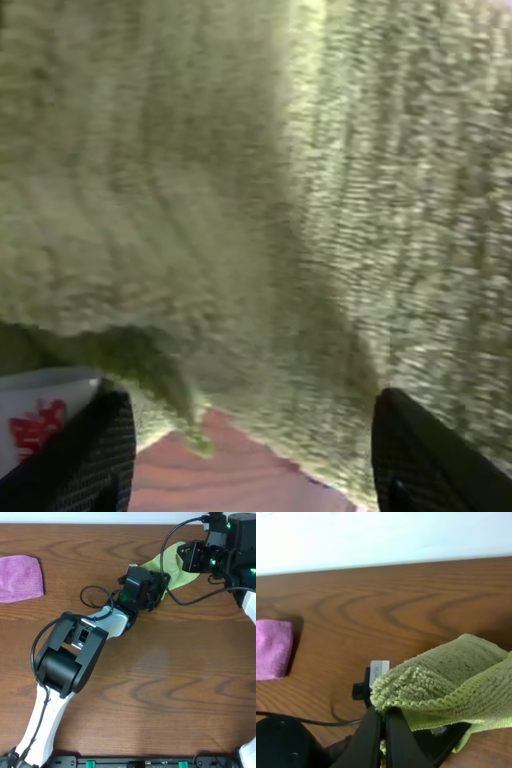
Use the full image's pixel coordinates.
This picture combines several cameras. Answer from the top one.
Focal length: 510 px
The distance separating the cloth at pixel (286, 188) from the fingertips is 4 centimeters.
